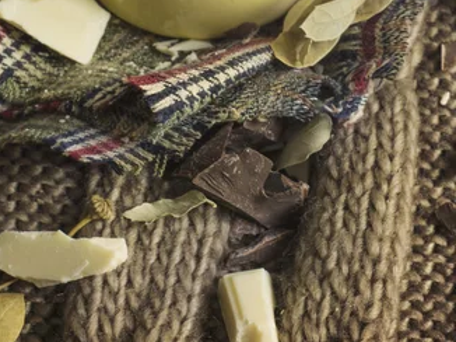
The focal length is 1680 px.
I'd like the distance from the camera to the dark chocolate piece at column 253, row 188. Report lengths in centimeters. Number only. 46.5
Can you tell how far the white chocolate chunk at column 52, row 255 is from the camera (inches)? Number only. 18.1
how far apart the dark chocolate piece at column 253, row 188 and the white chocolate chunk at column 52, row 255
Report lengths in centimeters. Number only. 5.9
